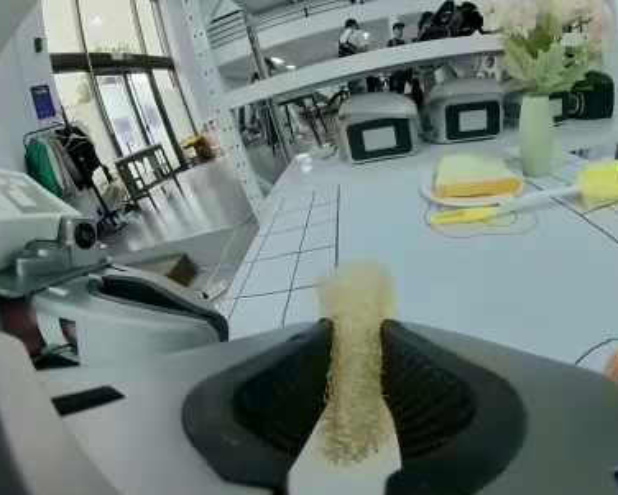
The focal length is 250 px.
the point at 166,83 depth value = 168.8 inches
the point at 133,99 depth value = 144.2 inches
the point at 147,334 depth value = 4.4 inches
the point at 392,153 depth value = 32.7 inches
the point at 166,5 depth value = 142.7 inches
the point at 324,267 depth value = 11.5 inches
